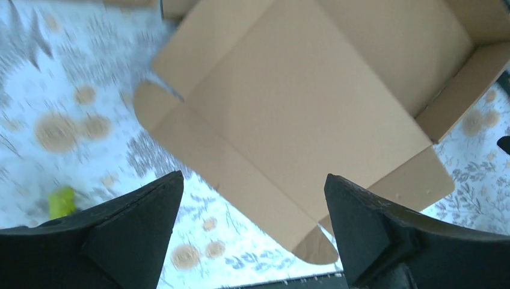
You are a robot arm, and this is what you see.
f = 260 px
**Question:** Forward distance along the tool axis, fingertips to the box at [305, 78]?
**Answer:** Around 17 cm to go.

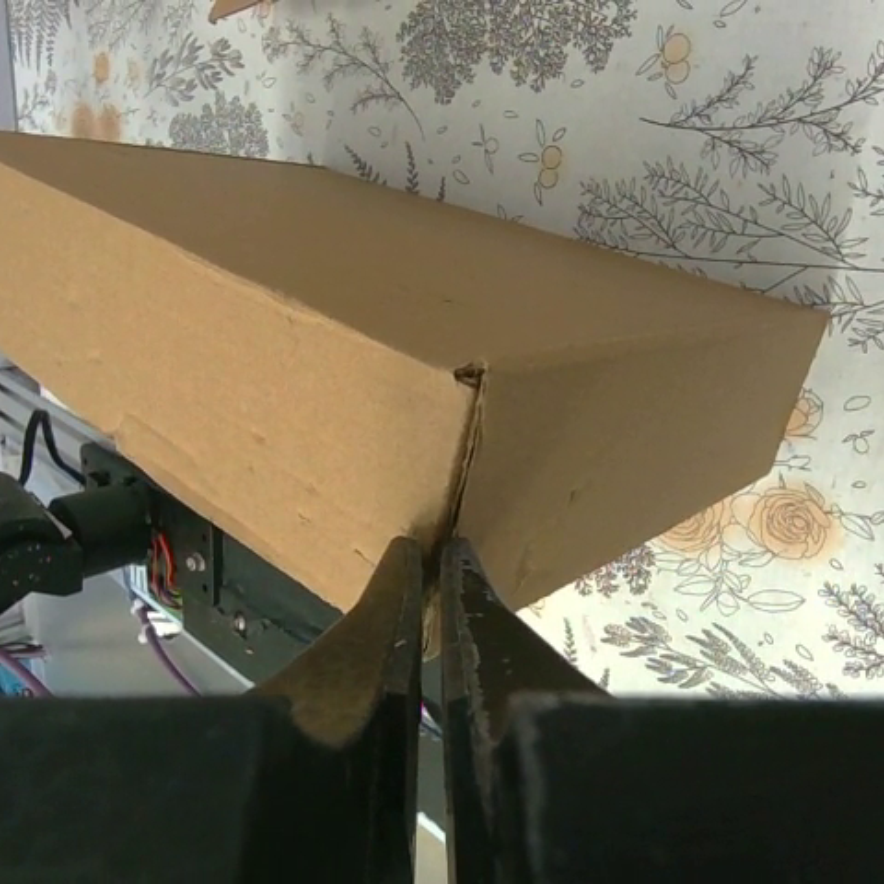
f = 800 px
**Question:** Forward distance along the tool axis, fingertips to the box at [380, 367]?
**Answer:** Around 2 cm to go.

